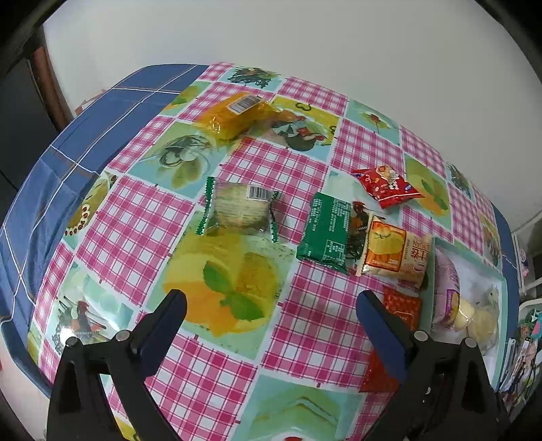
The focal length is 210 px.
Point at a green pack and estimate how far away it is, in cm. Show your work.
Position in the image: (324, 239)
Endpoints: (305, 225), (347, 237)
Apparent size = √((347 − 305)² + (237 − 225)²) = 44 px
Real size ≈ 4.2 cm
Distance from the camera = focal length × real size ÷ apparent size = 210 × 4.2 ÷ 44 = 20.0 cm
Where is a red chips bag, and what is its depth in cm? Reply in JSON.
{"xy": [382, 183], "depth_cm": 20.9}
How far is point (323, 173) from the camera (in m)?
0.251
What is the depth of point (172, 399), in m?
0.125
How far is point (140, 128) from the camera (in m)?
0.256
